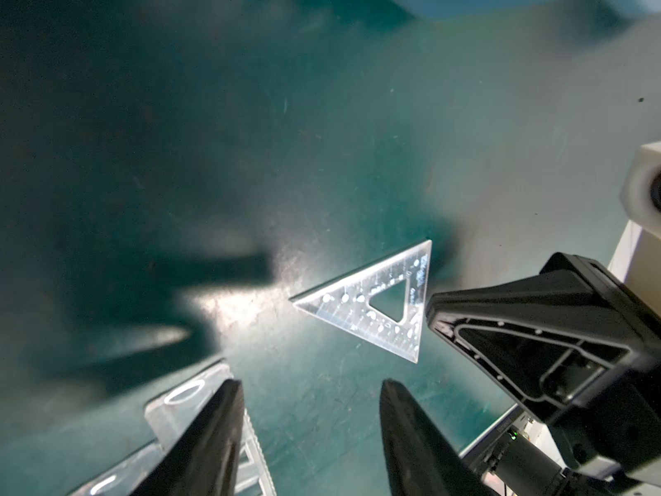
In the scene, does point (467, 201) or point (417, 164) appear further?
point (467, 201)

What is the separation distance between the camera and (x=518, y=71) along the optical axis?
155 mm

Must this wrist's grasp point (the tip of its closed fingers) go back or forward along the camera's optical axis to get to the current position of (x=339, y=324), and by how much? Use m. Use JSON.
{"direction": "forward", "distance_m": 0.042}

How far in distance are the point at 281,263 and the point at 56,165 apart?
6.9cm

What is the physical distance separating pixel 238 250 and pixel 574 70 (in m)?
0.242

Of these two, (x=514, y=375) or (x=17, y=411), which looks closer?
(x=17, y=411)

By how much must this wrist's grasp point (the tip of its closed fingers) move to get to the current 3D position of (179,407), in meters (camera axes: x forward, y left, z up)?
(0.005, 0.050, -0.008)

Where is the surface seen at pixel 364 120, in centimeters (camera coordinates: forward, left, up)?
(10.8, -1.3, 4.7)

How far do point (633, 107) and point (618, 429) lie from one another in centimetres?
30.1

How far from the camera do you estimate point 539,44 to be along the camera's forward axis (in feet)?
0.520

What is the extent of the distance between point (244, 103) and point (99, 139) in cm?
3.9

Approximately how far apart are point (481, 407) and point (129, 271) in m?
0.377

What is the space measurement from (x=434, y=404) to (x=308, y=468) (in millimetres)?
128

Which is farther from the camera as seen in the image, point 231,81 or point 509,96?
point 509,96

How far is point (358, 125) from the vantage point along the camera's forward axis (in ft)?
0.351

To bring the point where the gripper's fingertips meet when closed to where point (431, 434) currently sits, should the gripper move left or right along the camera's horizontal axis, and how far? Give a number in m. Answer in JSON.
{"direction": "right", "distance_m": 0.031}

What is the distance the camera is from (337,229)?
0.388ft

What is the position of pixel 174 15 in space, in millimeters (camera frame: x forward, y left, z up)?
(65, 39, 54)

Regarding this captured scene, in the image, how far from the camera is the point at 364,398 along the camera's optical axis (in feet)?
0.578

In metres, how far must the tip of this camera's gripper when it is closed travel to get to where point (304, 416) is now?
0.062

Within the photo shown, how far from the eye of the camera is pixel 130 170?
0.070 meters

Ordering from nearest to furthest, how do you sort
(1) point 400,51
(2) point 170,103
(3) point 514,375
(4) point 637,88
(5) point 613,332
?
(2) point 170,103 → (1) point 400,51 → (5) point 613,332 → (3) point 514,375 → (4) point 637,88

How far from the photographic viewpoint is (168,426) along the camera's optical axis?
10.1 centimetres

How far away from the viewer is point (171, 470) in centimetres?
5.9

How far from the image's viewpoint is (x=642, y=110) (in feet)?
1.000

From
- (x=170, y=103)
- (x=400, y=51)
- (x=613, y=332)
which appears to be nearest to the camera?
(x=170, y=103)

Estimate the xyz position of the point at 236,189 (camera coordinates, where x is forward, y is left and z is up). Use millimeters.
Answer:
(88, 31, 18)
